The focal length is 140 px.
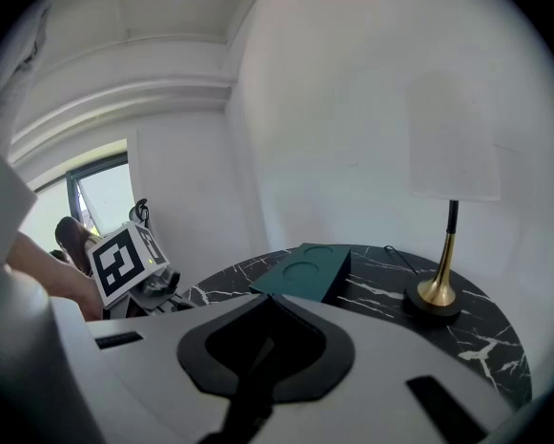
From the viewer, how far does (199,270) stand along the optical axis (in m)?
1.386

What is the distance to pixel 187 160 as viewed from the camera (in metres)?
1.230

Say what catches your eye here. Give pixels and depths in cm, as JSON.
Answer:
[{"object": "container", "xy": [303, 273], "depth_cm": 29.1}]

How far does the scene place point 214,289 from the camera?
0.398m

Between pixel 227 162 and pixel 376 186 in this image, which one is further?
pixel 227 162

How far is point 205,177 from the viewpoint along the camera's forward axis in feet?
4.385

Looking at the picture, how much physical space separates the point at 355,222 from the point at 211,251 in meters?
1.394

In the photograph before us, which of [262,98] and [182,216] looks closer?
[262,98]

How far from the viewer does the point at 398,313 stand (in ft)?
0.637

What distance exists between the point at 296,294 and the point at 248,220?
1.300 m

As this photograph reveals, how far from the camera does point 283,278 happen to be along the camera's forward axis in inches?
11.34

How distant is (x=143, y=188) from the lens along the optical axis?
1.049 meters

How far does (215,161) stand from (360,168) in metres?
1.381

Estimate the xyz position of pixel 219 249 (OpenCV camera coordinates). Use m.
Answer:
(-0.618, 0.298, 1.476)

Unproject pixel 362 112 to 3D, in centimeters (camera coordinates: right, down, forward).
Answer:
(27.6, -35.4, 36.1)

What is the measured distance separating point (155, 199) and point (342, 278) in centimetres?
157.4

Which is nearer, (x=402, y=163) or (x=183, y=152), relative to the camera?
(x=402, y=163)

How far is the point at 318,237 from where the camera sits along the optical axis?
69.4cm
